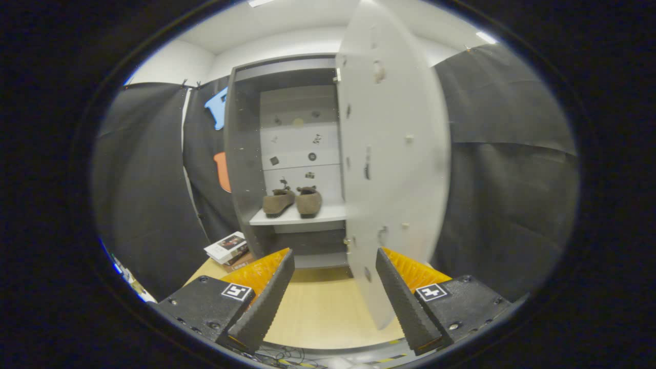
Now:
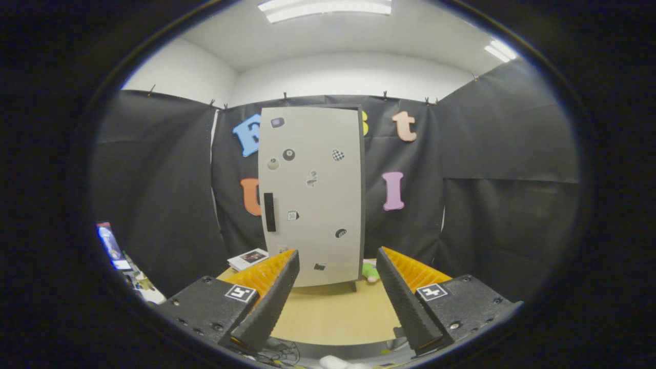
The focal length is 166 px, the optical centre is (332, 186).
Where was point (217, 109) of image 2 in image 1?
[189, 88]
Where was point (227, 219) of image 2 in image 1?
[204, 201]
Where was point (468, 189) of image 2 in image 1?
[470, 154]
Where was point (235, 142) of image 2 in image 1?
[207, 117]
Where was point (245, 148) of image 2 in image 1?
[218, 121]
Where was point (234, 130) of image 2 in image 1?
[207, 104]
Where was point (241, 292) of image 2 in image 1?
on the gripper
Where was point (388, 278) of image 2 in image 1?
on the gripper
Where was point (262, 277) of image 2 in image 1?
on the gripper
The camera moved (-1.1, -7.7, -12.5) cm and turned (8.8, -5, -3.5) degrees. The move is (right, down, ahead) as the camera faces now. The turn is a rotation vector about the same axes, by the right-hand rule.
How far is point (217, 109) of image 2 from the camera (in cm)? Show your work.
In image 1: (189, 88)
Lens distortion: too large to triangulate
Depth ≈ 96.6 cm
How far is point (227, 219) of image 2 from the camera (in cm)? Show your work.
In image 1: (204, 201)
Lens distortion: too large to triangulate
Depth ≈ 102.1 cm
